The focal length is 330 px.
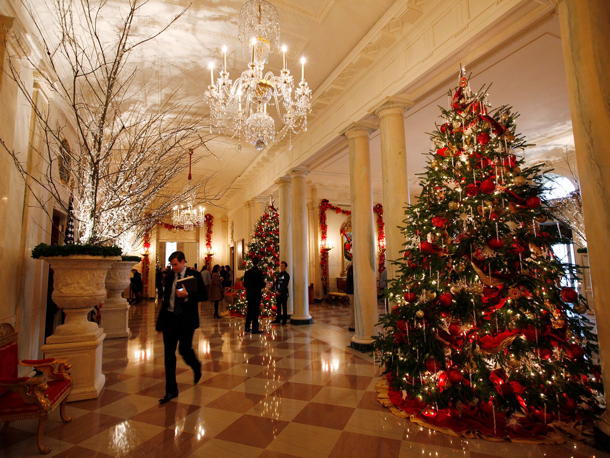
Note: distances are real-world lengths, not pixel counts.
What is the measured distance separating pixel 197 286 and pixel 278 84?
2.96 m

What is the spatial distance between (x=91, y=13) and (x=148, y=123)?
2150 mm

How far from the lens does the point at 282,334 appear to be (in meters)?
6.93

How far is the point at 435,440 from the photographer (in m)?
2.61

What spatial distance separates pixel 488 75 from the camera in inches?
219

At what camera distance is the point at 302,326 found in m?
7.93

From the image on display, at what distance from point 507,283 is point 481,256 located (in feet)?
1.04

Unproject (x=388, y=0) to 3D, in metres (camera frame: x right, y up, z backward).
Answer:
(1.08, 2.94, -4.27)

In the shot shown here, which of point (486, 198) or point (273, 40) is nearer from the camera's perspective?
point (486, 198)

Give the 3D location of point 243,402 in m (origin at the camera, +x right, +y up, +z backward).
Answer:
(-0.63, -1.79, -3.42)

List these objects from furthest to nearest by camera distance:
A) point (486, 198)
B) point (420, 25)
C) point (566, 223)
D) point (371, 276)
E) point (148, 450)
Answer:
point (566, 223)
point (371, 276)
point (420, 25)
point (486, 198)
point (148, 450)

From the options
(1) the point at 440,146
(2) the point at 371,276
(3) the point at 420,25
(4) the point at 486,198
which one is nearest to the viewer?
(4) the point at 486,198

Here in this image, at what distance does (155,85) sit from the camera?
20.4 feet

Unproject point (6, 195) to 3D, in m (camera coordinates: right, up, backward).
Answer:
(-3.17, 0.36, -3.49)

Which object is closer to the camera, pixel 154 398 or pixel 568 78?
pixel 568 78

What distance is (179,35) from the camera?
16.2 feet

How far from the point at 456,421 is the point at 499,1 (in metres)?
4.13

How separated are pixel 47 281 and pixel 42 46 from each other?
3.24 m

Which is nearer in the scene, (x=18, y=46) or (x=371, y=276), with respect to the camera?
(x=18, y=46)

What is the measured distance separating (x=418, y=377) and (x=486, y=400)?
0.60 meters

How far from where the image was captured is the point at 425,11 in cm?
427

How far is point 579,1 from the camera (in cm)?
260

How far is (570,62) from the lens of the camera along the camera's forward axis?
266 cm
